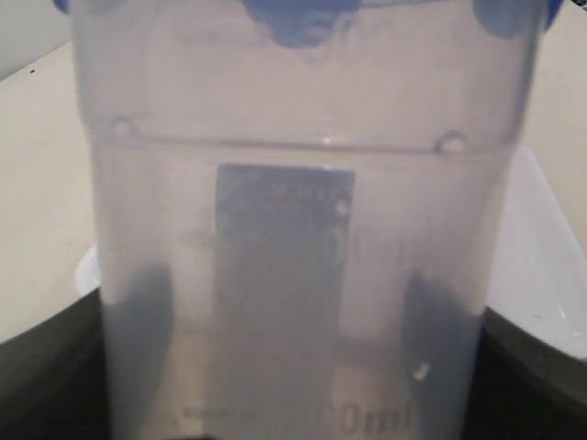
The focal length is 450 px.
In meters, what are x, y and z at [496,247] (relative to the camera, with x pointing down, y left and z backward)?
(0.027, -0.113, -0.250)

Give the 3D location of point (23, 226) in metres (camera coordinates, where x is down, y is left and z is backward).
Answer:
(0.017, 0.167, -0.285)

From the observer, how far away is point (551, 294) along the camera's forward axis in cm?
22.3

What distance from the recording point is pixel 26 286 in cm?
24.3

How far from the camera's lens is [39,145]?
14.68 inches

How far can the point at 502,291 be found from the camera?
226 mm

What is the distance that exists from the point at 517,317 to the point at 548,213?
3.44 inches

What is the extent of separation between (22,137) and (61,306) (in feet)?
0.719

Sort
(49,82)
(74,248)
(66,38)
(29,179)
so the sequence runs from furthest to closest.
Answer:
(66,38) → (49,82) → (29,179) → (74,248)

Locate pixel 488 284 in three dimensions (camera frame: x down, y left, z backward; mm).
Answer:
(43, -99, -229)

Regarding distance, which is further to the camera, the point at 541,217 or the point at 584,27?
the point at 584,27

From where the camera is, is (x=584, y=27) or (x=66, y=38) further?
(x=66, y=38)

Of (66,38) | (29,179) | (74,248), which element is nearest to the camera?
(74,248)

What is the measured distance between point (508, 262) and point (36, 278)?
254mm

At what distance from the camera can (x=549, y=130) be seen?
0.346 metres

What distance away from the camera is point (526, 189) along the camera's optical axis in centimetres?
28.9

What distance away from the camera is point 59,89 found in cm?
46.9

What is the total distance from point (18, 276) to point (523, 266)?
0.270 m

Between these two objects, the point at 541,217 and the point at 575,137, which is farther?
the point at 575,137

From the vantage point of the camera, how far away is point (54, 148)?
14.52 inches

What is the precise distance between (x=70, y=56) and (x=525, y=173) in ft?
1.699

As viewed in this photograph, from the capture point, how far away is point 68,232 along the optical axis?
0.912 feet
